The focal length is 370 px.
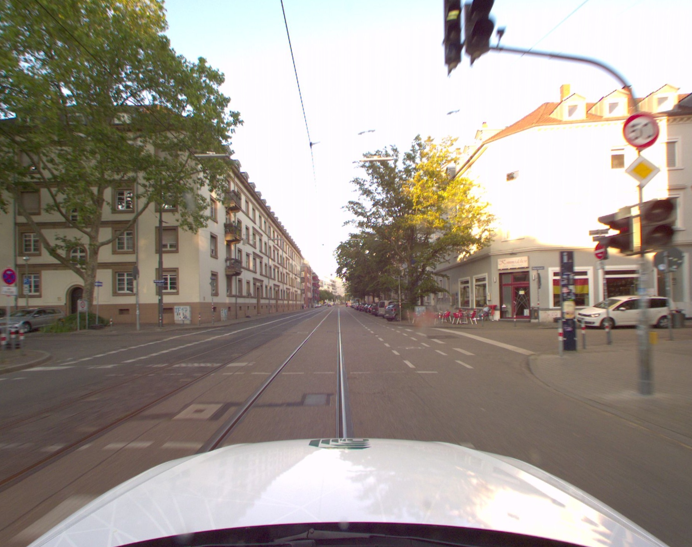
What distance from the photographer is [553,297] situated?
2798 centimetres

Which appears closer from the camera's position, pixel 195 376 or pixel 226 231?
pixel 195 376

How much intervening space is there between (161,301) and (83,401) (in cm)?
1984

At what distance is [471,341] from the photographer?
1396cm

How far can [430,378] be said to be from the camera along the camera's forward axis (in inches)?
283

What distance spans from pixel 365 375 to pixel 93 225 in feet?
76.9

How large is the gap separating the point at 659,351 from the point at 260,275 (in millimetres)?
44794

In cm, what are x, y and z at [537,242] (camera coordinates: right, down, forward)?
(1185, -184, 2343)

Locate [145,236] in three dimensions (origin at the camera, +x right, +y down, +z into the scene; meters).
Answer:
(-15.38, -2.74, 27.68)

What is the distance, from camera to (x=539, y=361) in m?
8.91

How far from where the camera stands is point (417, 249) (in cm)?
2640

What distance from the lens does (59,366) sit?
973 centimetres

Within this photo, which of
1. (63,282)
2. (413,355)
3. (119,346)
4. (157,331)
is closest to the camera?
(413,355)

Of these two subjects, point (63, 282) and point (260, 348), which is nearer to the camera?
point (260, 348)

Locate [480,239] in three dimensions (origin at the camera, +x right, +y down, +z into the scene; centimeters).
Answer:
(859, -213, 2414)

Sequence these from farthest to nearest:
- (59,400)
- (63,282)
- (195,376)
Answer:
(63,282) → (195,376) → (59,400)

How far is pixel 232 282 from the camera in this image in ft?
118

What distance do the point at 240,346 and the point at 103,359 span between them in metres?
4.40

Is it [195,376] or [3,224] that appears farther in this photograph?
[3,224]

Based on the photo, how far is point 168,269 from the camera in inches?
1083

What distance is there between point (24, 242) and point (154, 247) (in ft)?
34.6

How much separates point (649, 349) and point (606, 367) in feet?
10.3

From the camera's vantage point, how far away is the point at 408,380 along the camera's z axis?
277 inches
